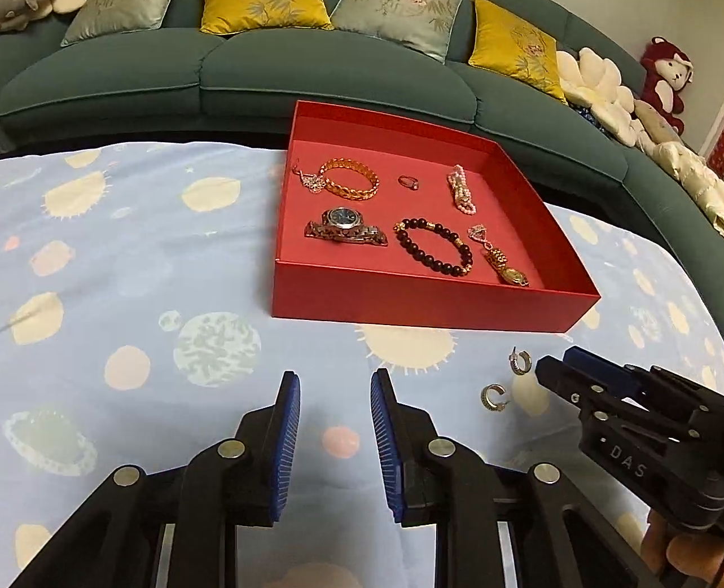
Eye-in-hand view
Operator: What's the distance from my viewpoint to pixel x=548, y=372? Use centimeters. Return JSON.
Robot: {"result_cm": 18.3}
Operator: How far is pixel x=131, y=59 from where the picture was taken? Use centimeters. Return JSON.
Robot: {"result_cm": 58.4}
Operator: what's the gap in depth from pixel x=601, y=397 to pixel x=166, y=237
Use centimeters. Return JSON.
Robot: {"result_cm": 9.1}
Operator: What distance separates pixel x=314, y=67 from the camera? Use centimeters. Return JSON.
Robot: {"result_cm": 69.6}
Operator: What's the range from the camera to pixel x=435, y=386? Use centimeters. Return JSON.
Robot: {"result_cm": 20.5}
